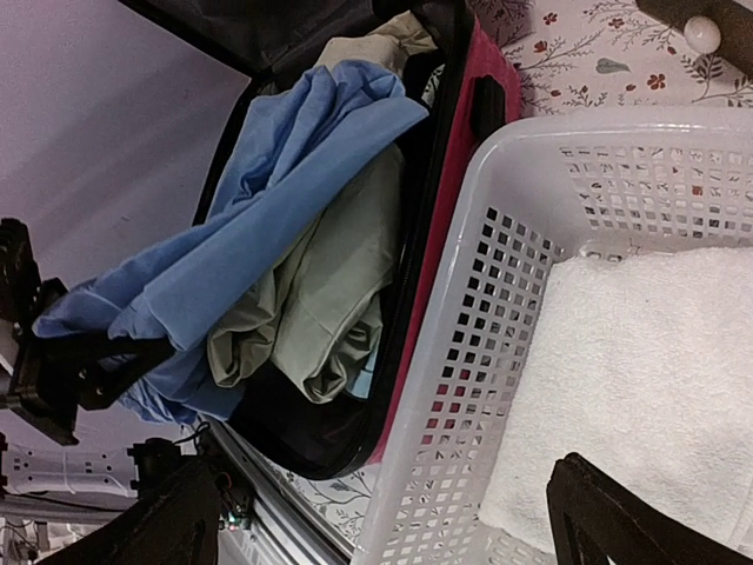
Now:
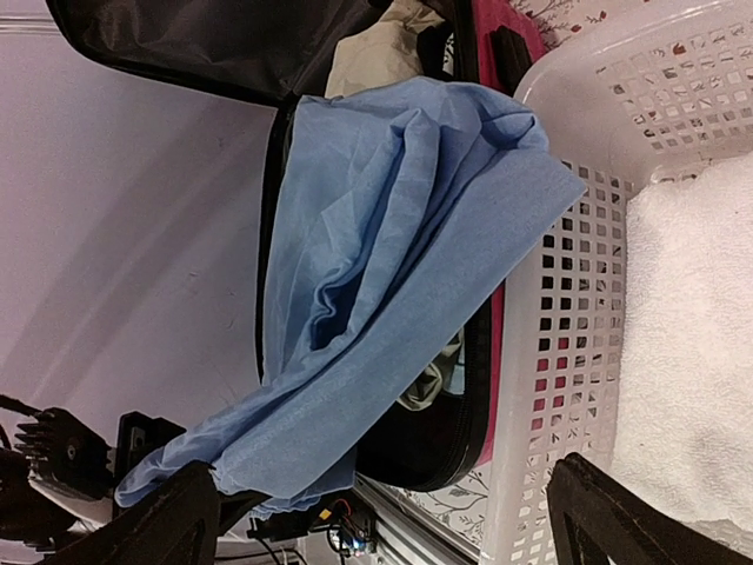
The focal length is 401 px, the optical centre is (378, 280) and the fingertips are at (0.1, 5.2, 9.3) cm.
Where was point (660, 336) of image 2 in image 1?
[552, 388]
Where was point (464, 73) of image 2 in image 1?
[442, 109]
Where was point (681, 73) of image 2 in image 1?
[635, 172]
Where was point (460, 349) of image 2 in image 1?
[370, 356]
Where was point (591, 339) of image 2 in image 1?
[490, 376]
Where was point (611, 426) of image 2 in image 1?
[492, 456]
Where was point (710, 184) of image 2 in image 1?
[630, 270]
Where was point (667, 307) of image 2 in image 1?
[564, 365]
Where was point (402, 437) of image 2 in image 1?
[298, 425]
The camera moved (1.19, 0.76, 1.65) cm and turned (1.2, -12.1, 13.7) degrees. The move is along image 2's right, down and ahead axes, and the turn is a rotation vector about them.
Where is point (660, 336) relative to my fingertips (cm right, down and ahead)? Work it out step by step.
Same point in image 1: (552, 388)
Lens distortion: too large to triangulate
Depth by eye ≈ 17.4 cm
Right of the camera ≈ 14.9 cm
Down from the camera ≈ 2.9 cm
Offset = (right, down, depth) - fingertips = (14.9, 2.9, 17.4) - (0.1, 5.2, 9.3) = (14.8, -2.3, 8.1) cm
Between the fingers? no
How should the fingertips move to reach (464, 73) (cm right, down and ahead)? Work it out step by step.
Same point in image 1: (442, 109)
Lens distortion: too large to triangulate
Depth by eye ≈ 21.3 cm
Right of the camera ≈ 5.1 cm
Down from the camera ≈ -12.3 cm
Offset = (right, down, depth) - fingertips = (5.1, -12.3, 21.3) - (0.1, 5.2, 9.3) = (5.0, -17.5, 12.0) cm
Between the fingers? no
